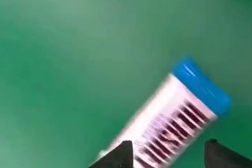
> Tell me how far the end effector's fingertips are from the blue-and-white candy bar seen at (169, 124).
1.4 cm
